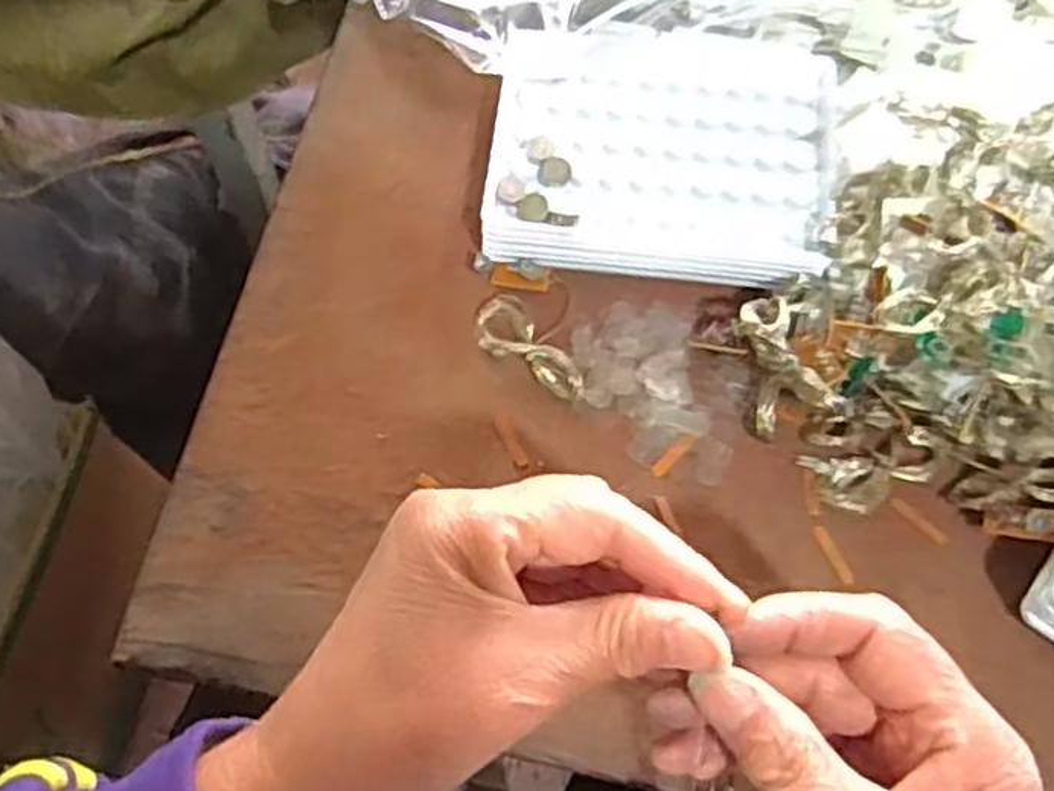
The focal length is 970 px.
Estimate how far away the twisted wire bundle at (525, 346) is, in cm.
36.6
